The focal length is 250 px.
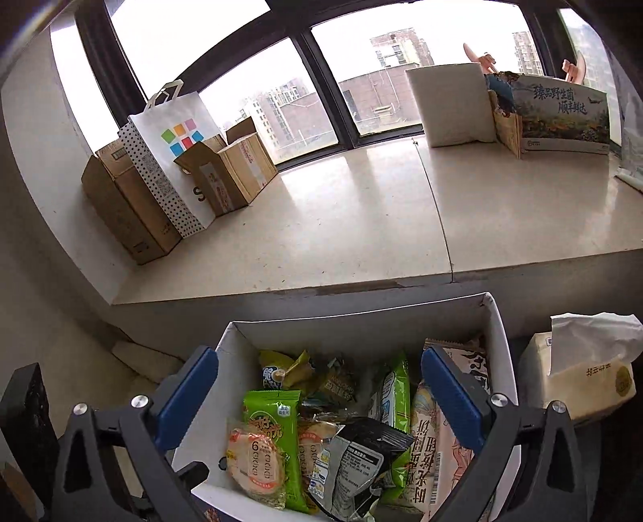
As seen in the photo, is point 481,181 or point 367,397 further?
point 481,181

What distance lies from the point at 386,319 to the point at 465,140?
443 mm

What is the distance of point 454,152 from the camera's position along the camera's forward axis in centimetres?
38.1

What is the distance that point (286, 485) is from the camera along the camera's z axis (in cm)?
18.8

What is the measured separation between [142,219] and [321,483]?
0.702 meters

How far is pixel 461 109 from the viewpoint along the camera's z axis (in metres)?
0.342

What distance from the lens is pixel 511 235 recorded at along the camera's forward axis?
194 mm

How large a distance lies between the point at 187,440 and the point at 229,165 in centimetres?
56.9

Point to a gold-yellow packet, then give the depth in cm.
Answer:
[335,381], 25.7 cm

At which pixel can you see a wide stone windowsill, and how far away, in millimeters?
[342, 224], 333 millimeters

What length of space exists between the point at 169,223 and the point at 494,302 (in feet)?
2.470

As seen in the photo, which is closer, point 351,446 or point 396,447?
point 396,447

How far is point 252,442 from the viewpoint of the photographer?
0.210m

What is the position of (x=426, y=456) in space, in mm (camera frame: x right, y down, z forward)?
(87, 142, 144)

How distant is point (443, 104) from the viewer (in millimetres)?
351

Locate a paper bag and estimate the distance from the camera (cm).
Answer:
(176, 152), 53.3 cm

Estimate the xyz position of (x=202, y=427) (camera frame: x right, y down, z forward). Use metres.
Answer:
(-0.123, 0.161, 0.210)

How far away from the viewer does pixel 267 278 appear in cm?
30.9

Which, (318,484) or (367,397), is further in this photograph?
(367,397)

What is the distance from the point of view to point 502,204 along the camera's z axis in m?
0.229

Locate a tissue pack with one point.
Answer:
(582, 385)
